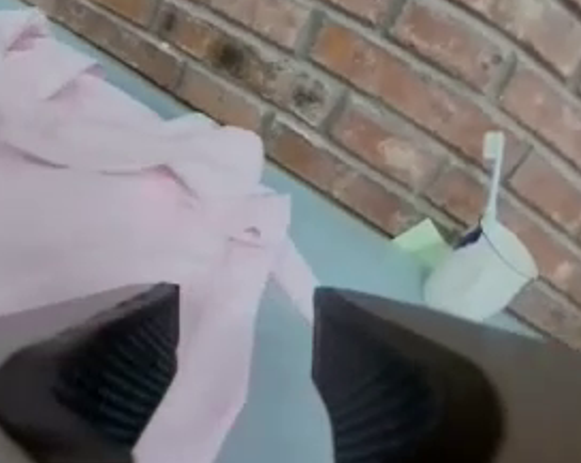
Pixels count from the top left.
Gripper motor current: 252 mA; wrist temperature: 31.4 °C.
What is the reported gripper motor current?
252 mA.
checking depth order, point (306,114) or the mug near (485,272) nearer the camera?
Should be the mug near (485,272).
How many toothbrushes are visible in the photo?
One toothbrush.
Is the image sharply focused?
No, the image appears soft and somewhat blurry.
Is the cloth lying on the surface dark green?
No, the cloth lying on the surface is pale pink.
